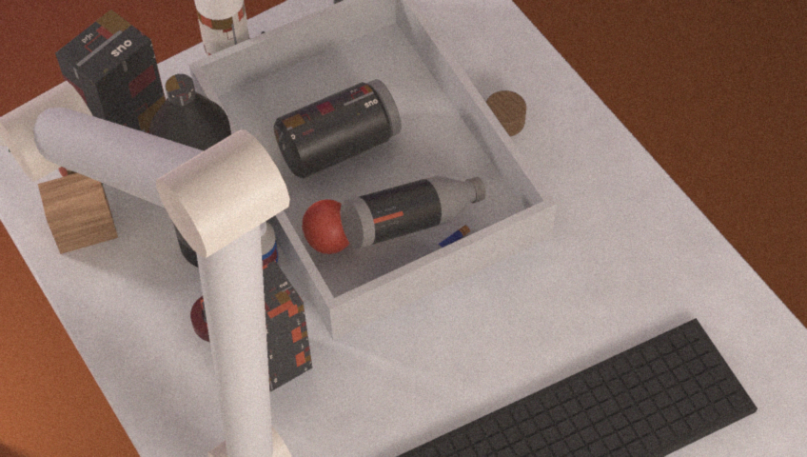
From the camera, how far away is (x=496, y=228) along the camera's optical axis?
1696 millimetres

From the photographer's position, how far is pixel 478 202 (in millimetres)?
1800

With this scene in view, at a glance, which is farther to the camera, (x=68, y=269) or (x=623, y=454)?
(x=68, y=269)

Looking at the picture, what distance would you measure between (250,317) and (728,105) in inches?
71.92

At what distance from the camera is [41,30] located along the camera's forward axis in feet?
9.265

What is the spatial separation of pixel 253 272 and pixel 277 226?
727 millimetres

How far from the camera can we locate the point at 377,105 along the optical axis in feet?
5.852

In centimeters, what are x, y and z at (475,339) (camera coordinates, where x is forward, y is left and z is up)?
(170.3, -8.5, -13.0)

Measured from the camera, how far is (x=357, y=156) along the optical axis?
1.838m

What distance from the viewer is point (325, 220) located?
171.2 cm

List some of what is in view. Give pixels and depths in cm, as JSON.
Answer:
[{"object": "cylinder", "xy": [508, 110], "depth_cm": 183.9}, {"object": "battery", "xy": [454, 236], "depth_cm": 176.2}]

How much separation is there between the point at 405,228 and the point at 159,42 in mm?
1260

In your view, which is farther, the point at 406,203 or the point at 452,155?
the point at 452,155

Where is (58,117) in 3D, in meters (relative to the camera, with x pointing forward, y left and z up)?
(1.118, 0.267, 0.086)

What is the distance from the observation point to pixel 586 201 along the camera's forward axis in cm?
180.3

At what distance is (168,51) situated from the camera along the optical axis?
2.794 metres

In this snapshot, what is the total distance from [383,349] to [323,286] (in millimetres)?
111
